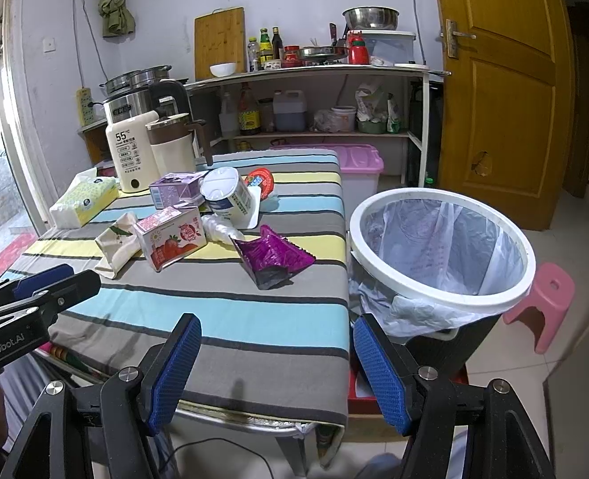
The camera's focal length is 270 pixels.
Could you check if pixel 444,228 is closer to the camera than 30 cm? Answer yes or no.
No
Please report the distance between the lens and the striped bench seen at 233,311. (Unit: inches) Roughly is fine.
9 in
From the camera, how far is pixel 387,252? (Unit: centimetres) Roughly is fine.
40 cm
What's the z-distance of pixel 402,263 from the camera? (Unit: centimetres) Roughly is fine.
41 cm
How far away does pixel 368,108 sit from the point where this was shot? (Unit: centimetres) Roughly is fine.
116 cm
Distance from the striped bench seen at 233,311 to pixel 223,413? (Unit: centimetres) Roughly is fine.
9 cm
